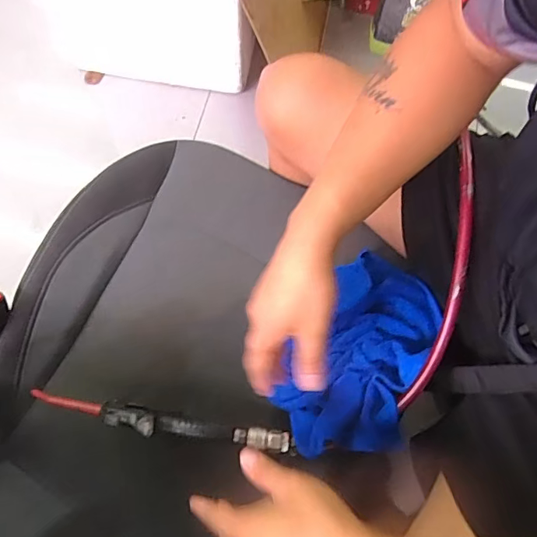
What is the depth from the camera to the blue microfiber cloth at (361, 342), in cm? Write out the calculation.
Edge pixels: (405, 271), (309, 459)
Actual size across the line of sight ≈ 24.0 cm
Size in pixels = √((405 - 309)² + (459 - 271)²) = 211 px
Focal length ≈ 470 px
Depth = focal length × actual size / size in pixels = 470 × 24.0 / 211 = 53.5 cm
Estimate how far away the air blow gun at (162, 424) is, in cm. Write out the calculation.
Edge pixels: (36, 399), (292, 443)
Actual size across the line of sight ≈ 28.9 cm
Size in pixels = √((292 - 36)² + (443 - 399)²) = 260 px
Depth = focal length × actual size / size in pixels = 470 × 28.9 / 260 = 52.2 cm
